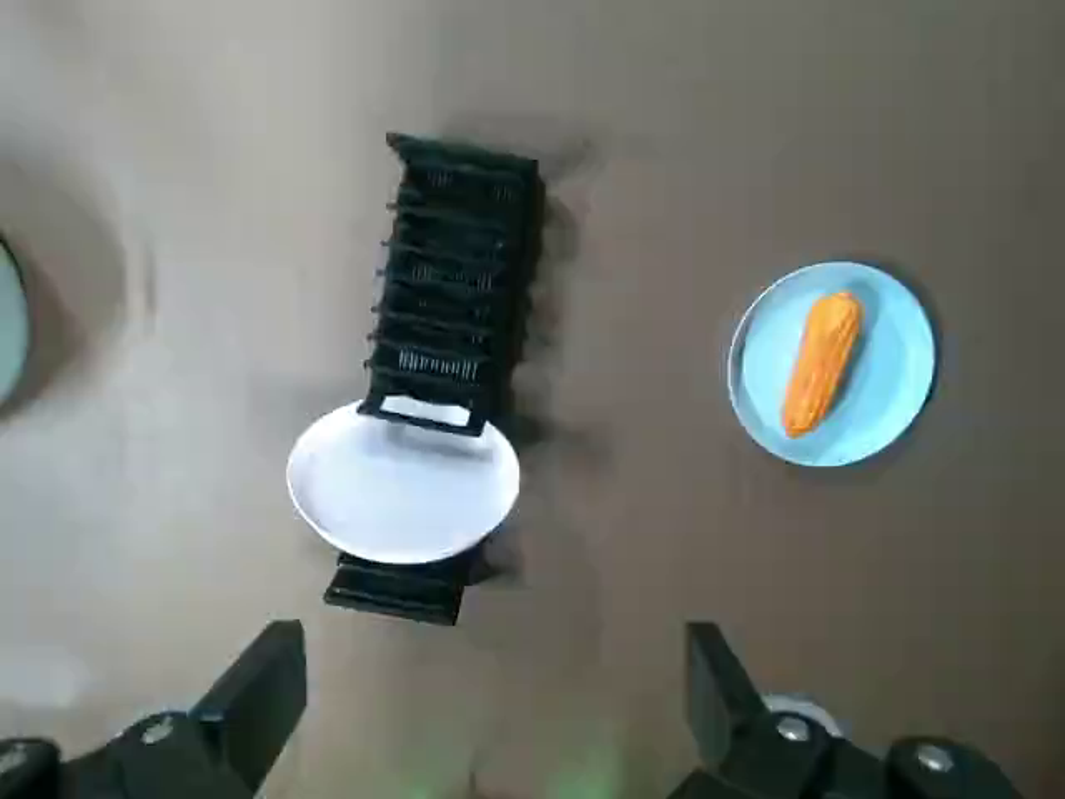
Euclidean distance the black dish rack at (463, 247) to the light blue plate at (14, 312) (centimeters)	42.3
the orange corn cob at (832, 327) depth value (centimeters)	55.5
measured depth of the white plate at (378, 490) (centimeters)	53.1
